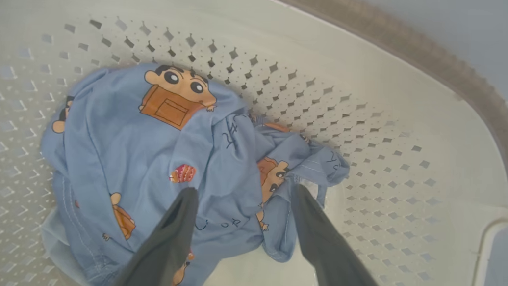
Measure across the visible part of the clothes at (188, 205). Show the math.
Real size ≈ 20.8 cm
Endpoints: (48, 123), (285, 262)
Size in pixels = sqrt((285 - 48)^2 + (262 - 123)^2) = 275 px
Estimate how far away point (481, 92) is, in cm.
10.7
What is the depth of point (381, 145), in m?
0.170
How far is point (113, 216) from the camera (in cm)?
16.6
